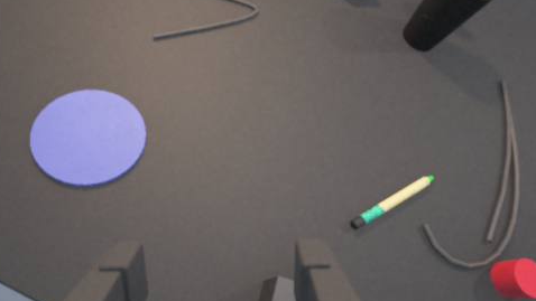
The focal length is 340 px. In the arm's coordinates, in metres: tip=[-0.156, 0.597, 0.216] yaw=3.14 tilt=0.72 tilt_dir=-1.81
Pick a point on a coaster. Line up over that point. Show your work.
Coaster: at (88, 138)
Going straight down, the gripper lands at: (193, 291)
Gap right in the picture: about -0.099 m
Gap up in the picture: about 0.128 m
Picture right, in the arm's axes = (cos(yaw), sin(yaw)) = (cos(3.14), sin(3.14)) = (-1.000, 0.002)
Picture up, in the arm's axes = (-sin(yaw), cos(yaw)) = (-0.002, -1.000)
Move = gap right * picture right + gap up * picture up = -0.099 * (-1.000, 0.002) + 0.128 * (-0.002, -1.000) = (0.099, -0.128) m
Goal = tip + move = (-0.156, 0.597) + (0.099, -0.128) = (-0.057, 0.469) m
Length of the move = sqrt(0.099^2 + (-0.128)^2) = 0.162 m
Lined up to begin with (within 0.02 m)? 0.162 >= 0.02, so no
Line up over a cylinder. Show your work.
Cylinder: at (519, 279)
Going straight down, the gripper lands at: (193, 291)
Gap right in the picture: about 0.294 m
Gap up in the picture: about 0.007 m
Picture right, in the arm's axes = (cos(yaw), sin(yaw)) = (cos(3.14), sin(3.14)) = (-1.000, 0.002)
Picture up, in the arm's axes = (-sin(yaw), cos(yaw)) = (-0.002, -1.000)
Move = gap right * picture right + gap up * picture up = 0.294 * (-1.000, 0.002) + 0.007 * (-0.002, -1.000) = (-0.294, -0.006) m
Goal = tip + move = (-0.156, 0.597) + (-0.294, -0.006) = (-0.450, 0.591) m
Length of the move = sqrt((-0.294)^2 + (-0.006)^2) = 0.294 m
Lined up to begin with (within 0.02 m)? 0.294 >= 0.02, so no
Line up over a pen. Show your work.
Pen: at (390, 203)
Going straight down, the gripper lands at: (193, 291)
Gap right in the picture: about 0.187 m
Gap up in the picture: about 0.079 m
Picture right, in the arm's axes = (cos(yaw), sin(yaw)) = (cos(3.14), sin(3.14)) = (-1.000, 0.002)
Picture up, in the arm's axes = (-sin(yaw), cos(yaw)) = (-0.002, -1.000)
Move = gap right * picture right + gap up * picture up = 0.187 * (-1.000, 0.002) + 0.079 * (-0.002, -1.000) = (-0.187, -0.079) m
Goal = tip + move = (-0.156, 0.597) + (-0.187, -0.079) = (-0.343, 0.518) m
Length of the move = sqrt((-0.187)^2 + (-0.079)^2) = 0.203 m
Lined up to begin with (within 0.02 m)? 0.203 >= 0.02, so no
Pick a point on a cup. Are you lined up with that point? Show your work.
Cup: at (450, 2)
Going straight down, the gripper lands at: (193, 291)
Gap right in the picture: about 0.260 m
Gap up in the picture: about 0.292 m
Picture right, in the arm's axes = (cos(yaw), sin(yaw)) = (cos(3.14), sin(3.14)) = (-1.000, 0.002)
Picture up, in the arm's axes = (-sin(yaw), cos(yaw)) = (-0.002, -1.000)
Move = gap right * picture right + gap up * picture up = 0.260 * (-1.000, 0.002) + 0.292 * (-0.002, -1.000) = (-0.261, -0.291) m
Goal = tip + move = (-0.156, 0.597) + (-0.261, -0.291) = (-0.417, 0.306) m
Length of the move = sqrt((-0.261)^2 + (-0.291)^2) = 0.391 m
Lined up (within 0.02 m)? 0.391 >= 0.02, so no
